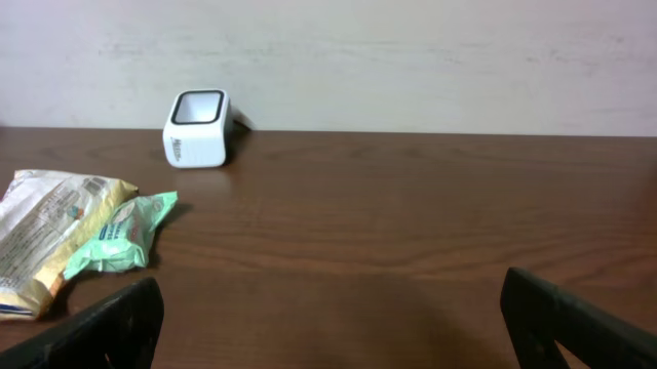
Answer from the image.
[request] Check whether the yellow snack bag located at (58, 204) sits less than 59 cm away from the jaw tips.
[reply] Yes
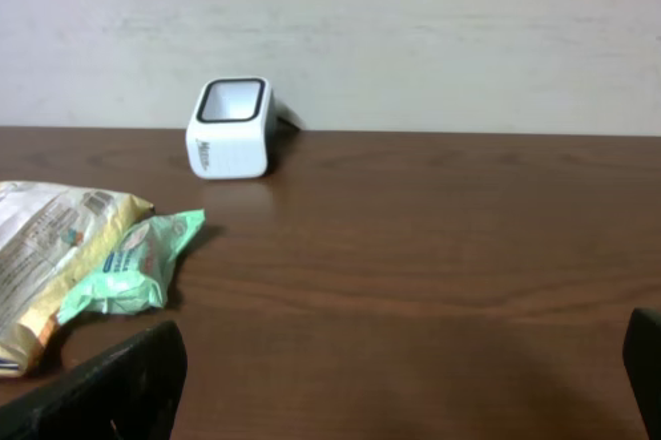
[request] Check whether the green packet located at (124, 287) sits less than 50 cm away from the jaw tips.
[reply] Yes
